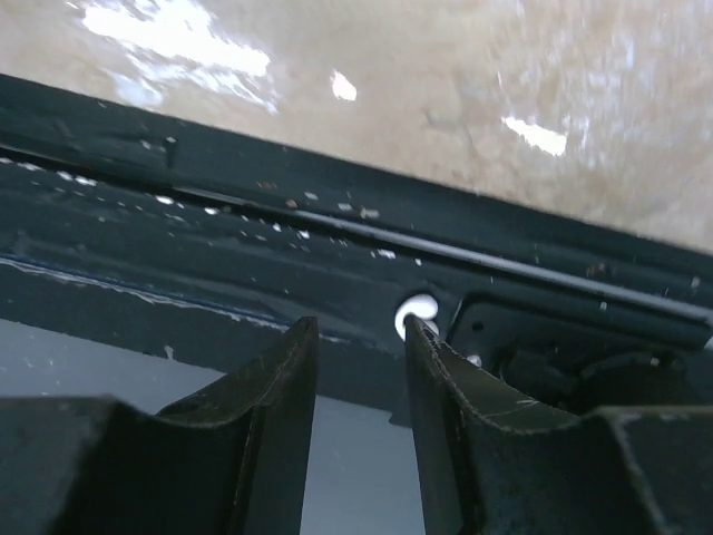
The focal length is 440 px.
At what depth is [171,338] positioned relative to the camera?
263 millimetres

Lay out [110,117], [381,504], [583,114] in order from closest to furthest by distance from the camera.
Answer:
[583,114] < [110,117] < [381,504]

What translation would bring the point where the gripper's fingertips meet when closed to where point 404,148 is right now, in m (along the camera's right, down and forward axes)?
(0.019, -0.073, 0.042)

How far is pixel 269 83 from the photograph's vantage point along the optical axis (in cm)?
18.2

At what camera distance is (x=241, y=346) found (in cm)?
26.0

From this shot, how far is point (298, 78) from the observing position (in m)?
0.180

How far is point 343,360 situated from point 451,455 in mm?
191

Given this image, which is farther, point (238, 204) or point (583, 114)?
point (238, 204)

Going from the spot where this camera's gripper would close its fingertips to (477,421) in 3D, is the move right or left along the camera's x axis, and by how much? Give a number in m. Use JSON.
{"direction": "right", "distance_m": 0.017}

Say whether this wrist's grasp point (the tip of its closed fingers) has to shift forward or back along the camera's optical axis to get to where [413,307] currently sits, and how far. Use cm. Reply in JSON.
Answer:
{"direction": "forward", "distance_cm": 8.1}

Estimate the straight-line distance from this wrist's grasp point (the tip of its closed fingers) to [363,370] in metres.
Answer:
0.117

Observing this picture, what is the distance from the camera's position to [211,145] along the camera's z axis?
0.213 metres

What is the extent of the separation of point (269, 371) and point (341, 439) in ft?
0.746

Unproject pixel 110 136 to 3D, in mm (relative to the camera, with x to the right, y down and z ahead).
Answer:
(-122, -66, 208)

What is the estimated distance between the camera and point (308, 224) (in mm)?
221

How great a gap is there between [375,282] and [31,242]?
0.189 m

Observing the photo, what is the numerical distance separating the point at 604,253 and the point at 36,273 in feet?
1.012

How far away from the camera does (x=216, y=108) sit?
190 mm

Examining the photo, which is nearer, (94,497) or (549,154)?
(94,497)

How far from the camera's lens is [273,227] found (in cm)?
21.7

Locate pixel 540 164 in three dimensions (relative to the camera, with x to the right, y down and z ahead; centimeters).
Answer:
(7.6, -4.8, 18.9)

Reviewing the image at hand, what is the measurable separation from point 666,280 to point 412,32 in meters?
0.178

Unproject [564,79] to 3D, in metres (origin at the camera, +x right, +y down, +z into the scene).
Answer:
(0.077, -0.076, 0.169)

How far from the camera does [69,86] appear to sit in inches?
7.54

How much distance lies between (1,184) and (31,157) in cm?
2.3

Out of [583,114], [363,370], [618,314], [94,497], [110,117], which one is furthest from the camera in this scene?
[363,370]

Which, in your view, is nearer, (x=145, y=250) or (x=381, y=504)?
(x=145, y=250)
